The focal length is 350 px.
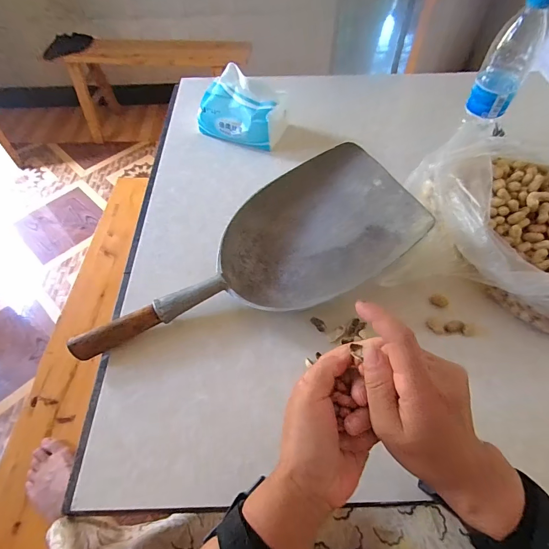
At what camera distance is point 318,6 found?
4.831ft

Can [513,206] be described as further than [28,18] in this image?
No

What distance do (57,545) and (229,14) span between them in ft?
6.020

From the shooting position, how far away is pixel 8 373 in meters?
1.114

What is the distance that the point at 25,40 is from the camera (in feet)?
5.317

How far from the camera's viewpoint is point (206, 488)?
1.100 feet

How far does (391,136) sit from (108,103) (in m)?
1.467

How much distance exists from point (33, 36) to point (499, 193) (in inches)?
82.31

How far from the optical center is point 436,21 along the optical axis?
1.214 metres

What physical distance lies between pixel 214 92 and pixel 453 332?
51.6cm

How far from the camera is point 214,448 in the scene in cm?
35.7

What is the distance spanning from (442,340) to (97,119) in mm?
1780

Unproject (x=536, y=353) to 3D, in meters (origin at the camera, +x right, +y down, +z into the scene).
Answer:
(0.298, 0.090, 0.396)

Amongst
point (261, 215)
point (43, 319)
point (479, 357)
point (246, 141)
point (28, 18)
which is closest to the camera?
point (479, 357)

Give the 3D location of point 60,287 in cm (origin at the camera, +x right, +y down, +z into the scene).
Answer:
(-77.5, 4.6, 126.2)

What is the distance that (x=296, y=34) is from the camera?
155.4cm

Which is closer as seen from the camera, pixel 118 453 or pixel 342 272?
pixel 118 453

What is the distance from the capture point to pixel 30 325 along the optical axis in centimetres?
119.8

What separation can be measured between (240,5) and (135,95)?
0.590 meters

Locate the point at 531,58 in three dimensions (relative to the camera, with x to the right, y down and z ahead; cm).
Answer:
(36.6, -30.8, 49.5)

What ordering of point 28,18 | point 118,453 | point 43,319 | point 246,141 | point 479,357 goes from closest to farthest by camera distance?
point 118,453, point 479,357, point 246,141, point 43,319, point 28,18

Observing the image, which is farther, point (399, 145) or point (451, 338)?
point (399, 145)

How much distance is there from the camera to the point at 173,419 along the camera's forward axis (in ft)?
1.211
